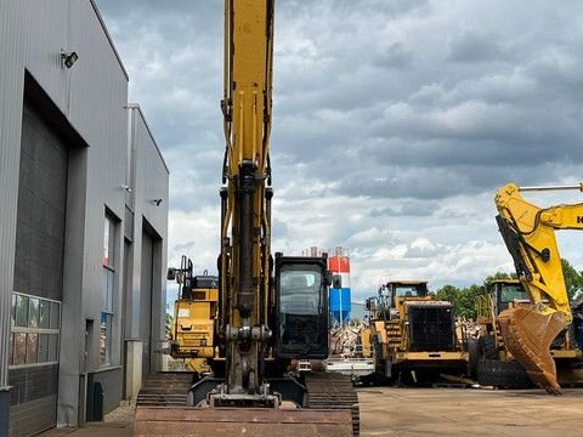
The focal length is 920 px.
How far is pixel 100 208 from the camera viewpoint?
73.0 ft

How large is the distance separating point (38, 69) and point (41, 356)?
5.84 meters

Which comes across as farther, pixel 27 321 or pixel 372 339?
pixel 372 339

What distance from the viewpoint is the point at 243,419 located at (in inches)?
332

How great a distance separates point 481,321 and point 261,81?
81.0ft

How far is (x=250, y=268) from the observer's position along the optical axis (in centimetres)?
1069

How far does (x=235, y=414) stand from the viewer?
27.8ft

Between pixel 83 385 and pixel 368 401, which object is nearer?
pixel 83 385

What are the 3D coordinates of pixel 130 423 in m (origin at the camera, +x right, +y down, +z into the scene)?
(-3.60, 4.54, 21.06)

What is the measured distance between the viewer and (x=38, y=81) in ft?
51.1

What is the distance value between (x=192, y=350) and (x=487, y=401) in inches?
355

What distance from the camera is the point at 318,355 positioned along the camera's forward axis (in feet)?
48.3

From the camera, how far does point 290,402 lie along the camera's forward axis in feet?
48.2

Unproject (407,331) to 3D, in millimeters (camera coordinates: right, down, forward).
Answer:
(4084, 3963, 33096)

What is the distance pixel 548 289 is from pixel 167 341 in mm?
15719

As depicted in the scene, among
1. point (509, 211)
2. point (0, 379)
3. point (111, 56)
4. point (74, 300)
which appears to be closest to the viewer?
point (0, 379)

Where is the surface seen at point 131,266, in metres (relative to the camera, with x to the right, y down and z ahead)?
(-4.97, 1.47, 28.95)

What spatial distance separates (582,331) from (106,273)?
15.7 metres

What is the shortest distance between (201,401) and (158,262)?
2377cm

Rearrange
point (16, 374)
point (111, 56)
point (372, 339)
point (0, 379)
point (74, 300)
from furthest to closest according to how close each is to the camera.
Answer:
1. point (372, 339)
2. point (111, 56)
3. point (74, 300)
4. point (16, 374)
5. point (0, 379)

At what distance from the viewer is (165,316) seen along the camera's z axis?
141 feet

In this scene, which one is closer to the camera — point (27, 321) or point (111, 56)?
point (27, 321)

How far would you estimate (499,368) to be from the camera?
31.1m
